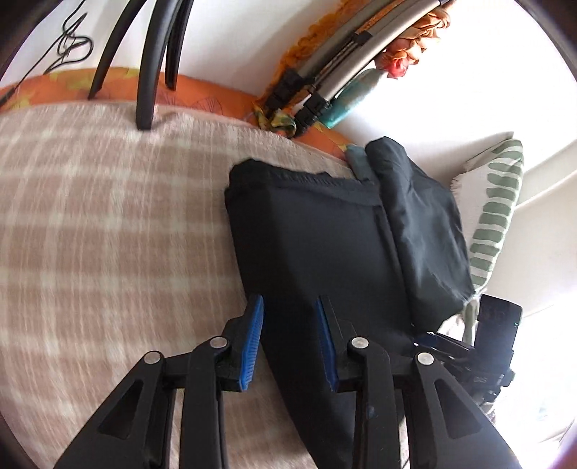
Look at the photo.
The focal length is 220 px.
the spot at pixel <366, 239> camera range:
21 cm.
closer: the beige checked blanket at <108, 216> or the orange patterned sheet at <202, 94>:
The beige checked blanket.
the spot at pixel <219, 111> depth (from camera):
21 cm.
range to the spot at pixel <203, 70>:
20 cm.
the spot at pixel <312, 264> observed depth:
16 cm.
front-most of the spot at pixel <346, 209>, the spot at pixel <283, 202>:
The spot at pixel <283, 202>.
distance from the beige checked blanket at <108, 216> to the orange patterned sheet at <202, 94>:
18 cm.
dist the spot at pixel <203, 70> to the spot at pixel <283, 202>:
22 cm.
